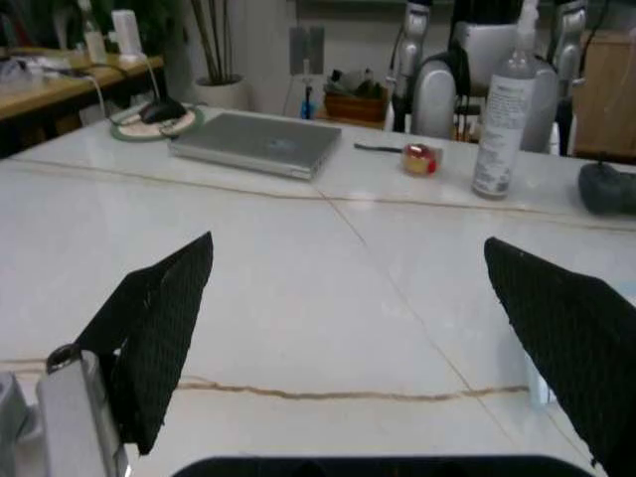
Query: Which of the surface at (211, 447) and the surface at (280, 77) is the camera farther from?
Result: the surface at (280, 77)
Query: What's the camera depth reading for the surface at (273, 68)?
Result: approx. 2.52 m
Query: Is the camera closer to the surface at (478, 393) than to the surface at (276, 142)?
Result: yes
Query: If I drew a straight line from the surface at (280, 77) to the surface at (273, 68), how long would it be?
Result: approx. 0.07 m
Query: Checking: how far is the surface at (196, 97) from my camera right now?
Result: approx. 2.28 m
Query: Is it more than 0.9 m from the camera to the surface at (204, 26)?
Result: yes
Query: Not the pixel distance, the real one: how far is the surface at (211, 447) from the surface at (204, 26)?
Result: approx. 2.42 m
